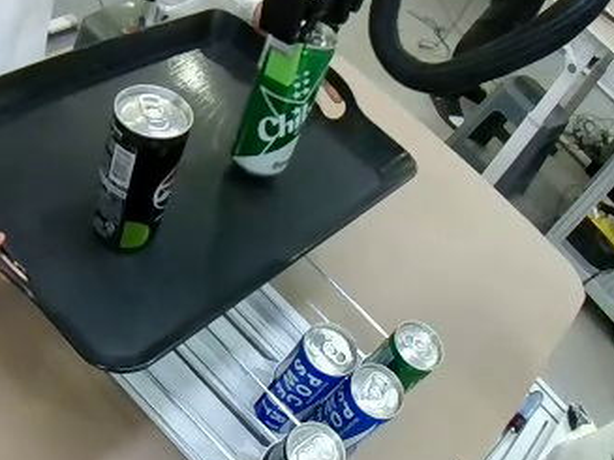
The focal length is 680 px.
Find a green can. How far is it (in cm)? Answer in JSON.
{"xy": [293, 70], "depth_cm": 48.5}
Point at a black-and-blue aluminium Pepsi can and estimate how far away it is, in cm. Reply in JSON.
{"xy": [368, 398], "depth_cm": 56.0}
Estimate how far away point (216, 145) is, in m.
0.62
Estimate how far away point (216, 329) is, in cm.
71.9
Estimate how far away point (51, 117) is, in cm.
59.3
